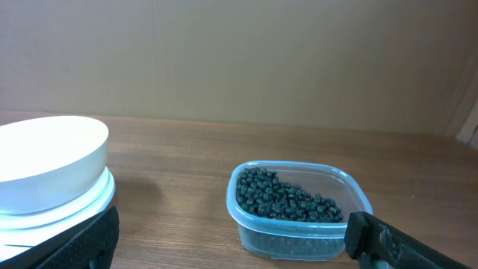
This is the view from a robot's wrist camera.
1. What's the sideways correction so the jaws line up with the bowl seen at column 54, row 146? No need to be exact. Tell me briefly.
That's 28 cm left.
2. Would moving the gripper 40 cm in its pointing direction leave it still before the bowl seen at column 54, row 146? Write 1 for yes and 0 for no.
0
